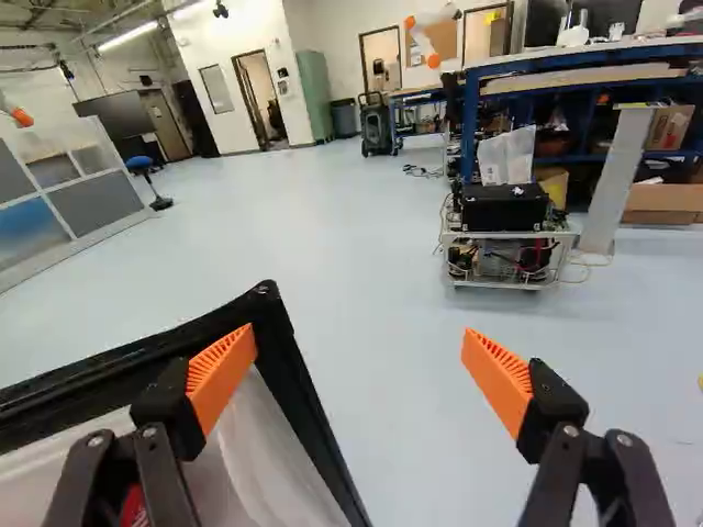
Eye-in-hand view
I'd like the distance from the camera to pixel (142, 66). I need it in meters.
6.61
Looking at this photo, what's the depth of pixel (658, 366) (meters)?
0.90
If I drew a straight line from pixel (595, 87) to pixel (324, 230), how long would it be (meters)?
2.03
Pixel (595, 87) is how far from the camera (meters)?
1.52
